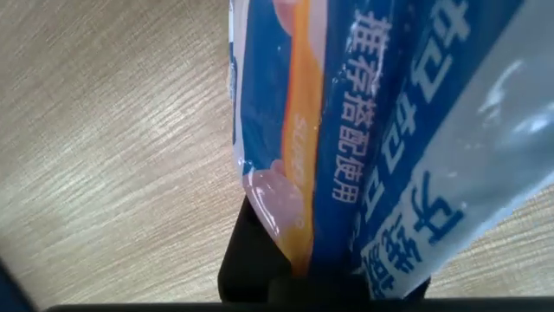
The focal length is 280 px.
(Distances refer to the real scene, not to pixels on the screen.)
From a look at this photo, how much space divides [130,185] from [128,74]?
2.83 inches

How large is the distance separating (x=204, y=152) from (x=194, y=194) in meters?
0.029

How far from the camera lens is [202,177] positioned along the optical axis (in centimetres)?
17.9

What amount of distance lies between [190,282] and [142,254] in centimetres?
4.0

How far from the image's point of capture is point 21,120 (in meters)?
0.200

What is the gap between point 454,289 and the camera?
0.540 ft

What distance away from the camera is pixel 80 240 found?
20.9 cm

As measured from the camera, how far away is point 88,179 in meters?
0.197

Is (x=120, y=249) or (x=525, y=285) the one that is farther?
(x=120, y=249)

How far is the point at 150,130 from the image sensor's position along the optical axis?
0.180 metres

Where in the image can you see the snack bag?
(363, 130)

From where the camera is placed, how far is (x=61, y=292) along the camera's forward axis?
0.222 m

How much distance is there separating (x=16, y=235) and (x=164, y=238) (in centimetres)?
13.1

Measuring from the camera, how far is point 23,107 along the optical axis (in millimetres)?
198

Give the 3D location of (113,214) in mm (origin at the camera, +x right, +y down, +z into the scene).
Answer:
(-114, 42, 198)

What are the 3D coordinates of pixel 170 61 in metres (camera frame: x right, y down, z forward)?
(-0.064, -0.055, 0.169)

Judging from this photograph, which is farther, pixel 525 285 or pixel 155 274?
pixel 155 274
